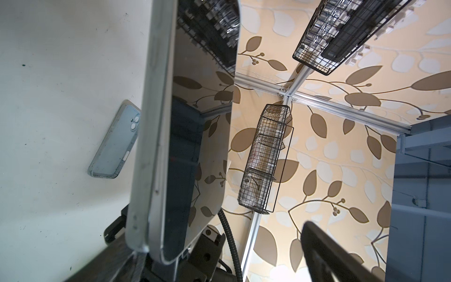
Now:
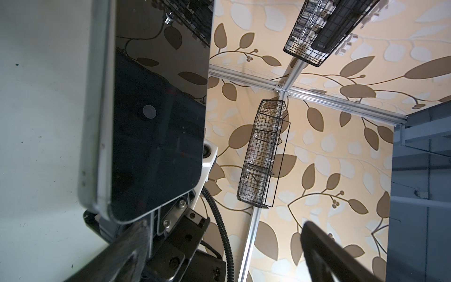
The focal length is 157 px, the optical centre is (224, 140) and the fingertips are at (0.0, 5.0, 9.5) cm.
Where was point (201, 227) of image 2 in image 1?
[218, 244]
